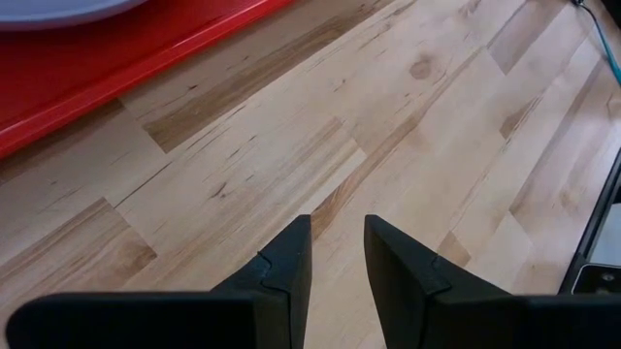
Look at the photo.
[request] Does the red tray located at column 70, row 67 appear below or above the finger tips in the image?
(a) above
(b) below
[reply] a
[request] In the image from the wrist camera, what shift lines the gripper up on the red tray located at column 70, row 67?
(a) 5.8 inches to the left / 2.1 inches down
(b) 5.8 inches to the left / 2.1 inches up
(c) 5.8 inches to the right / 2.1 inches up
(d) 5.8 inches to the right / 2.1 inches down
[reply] b
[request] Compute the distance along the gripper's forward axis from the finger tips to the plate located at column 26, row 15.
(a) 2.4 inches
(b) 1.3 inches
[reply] a
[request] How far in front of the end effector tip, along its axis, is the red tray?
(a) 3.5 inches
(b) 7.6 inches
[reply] a
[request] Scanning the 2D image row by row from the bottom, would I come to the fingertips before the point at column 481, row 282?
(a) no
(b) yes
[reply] a
